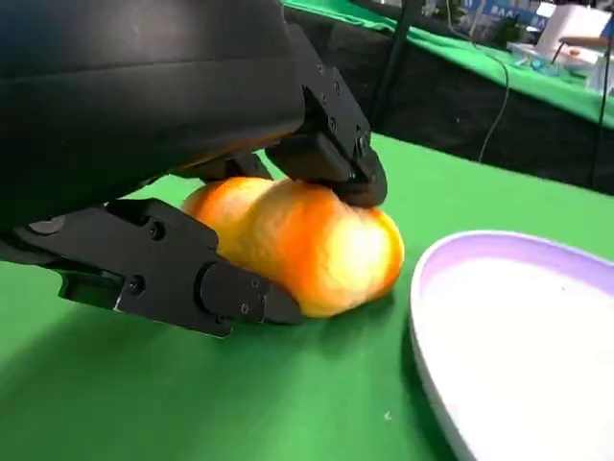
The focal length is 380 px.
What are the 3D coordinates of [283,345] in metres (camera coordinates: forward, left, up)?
(0.154, 0.012, -0.046)

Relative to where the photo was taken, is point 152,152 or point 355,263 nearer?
point 152,152

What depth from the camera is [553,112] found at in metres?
0.730

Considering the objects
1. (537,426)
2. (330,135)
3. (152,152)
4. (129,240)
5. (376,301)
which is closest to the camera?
(152,152)

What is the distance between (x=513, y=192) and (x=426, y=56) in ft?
1.471

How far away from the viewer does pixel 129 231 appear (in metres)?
0.085

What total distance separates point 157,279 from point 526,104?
831 mm

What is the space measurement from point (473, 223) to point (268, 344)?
0.216 metres

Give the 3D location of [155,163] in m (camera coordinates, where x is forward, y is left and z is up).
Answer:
(0.064, 0.026, 0.012)

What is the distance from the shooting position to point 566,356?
18.1 cm

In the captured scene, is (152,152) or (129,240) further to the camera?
(129,240)

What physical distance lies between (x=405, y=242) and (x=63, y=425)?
0.661ft

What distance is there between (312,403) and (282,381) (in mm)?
13

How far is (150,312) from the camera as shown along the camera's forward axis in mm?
88

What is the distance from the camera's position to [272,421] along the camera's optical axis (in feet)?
0.411

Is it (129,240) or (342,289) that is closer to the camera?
(129,240)

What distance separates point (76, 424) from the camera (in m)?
0.111

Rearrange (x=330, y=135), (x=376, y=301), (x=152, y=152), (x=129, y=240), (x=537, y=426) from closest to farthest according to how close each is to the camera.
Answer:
(x=152, y=152) → (x=129, y=240) → (x=330, y=135) → (x=537, y=426) → (x=376, y=301)

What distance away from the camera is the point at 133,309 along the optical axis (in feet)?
0.277

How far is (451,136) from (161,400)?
79.2 cm

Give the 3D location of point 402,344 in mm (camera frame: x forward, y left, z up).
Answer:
(169, -40, -50)

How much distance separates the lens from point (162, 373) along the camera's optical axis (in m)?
0.131

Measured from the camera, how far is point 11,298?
0.144 meters
